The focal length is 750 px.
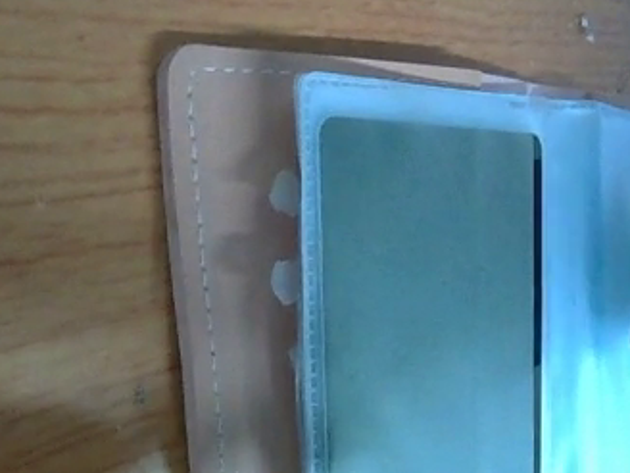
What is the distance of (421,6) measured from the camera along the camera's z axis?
0.137 metres

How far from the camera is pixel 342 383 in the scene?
0.373 ft

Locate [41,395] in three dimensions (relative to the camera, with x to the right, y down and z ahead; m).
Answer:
(-0.035, 0.020, 0.097)

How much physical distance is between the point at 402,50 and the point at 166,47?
45mm

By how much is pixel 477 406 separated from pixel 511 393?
10mm

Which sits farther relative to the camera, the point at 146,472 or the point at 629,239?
the point at 629,239

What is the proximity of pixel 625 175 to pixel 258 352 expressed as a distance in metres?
0.101

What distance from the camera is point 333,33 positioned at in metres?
0.125

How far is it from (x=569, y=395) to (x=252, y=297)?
0.252 ft

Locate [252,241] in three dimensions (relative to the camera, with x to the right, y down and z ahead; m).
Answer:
(-0.009, 0.001, 0.112)

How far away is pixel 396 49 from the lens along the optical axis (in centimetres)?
13.3

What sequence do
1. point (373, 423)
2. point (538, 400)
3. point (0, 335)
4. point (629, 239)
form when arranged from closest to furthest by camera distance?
point (0, 335), point (373, 423), point (538, 400), point (629, 239)

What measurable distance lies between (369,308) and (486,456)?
0.040 meters

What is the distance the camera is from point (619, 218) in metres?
0.164

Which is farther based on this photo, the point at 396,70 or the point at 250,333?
the point at 396,70

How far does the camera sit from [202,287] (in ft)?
0.355

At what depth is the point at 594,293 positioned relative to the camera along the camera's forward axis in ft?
0.516

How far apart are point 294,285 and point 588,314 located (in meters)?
0.074

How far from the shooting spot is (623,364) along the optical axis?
165 mm

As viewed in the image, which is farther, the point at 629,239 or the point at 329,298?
the point at 629,239

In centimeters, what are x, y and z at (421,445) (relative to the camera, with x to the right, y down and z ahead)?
(1.8, 3.5, 12.3)

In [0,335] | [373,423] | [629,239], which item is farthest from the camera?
[629,239]

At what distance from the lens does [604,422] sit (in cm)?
16.0
